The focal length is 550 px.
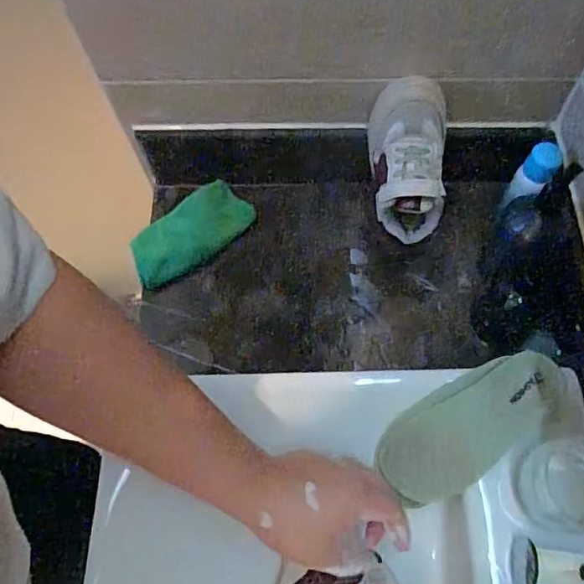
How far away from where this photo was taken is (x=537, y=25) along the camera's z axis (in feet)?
1.790

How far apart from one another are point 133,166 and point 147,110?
10.2 centimetres

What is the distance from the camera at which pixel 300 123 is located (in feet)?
2.231

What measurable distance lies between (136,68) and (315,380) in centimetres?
37.3

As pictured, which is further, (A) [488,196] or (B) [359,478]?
(A) [488,196]

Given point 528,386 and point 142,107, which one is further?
point 142,107

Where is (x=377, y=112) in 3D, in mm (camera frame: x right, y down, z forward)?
(105, -219, 660)

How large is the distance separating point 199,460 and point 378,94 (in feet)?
1.512

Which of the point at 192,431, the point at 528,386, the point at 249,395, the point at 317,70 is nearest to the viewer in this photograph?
the point at 192,431

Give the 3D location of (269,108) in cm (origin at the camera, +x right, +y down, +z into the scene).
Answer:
(-2.6, -22.0, 65.7)

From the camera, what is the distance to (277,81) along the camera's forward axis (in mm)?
618

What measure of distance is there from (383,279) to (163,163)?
0.325 metres

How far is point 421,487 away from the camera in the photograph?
490mm

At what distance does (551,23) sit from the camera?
0.541 meters

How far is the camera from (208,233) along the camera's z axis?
715mm

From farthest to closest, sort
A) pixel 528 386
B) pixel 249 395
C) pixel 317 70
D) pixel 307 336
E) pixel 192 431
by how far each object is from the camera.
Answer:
pixel 307 336
pixel 317 70
pixel 249 395
pixel 528 386
pixel 192 431

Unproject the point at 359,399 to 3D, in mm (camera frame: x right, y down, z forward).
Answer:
(64, 102, 516)

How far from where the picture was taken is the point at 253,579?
575mm

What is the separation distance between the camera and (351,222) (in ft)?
2.233

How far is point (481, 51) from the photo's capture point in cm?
57.7

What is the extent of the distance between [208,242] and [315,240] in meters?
0.139

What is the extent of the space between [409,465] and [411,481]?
0.046ft

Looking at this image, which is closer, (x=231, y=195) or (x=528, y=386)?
(x=528, y=386)
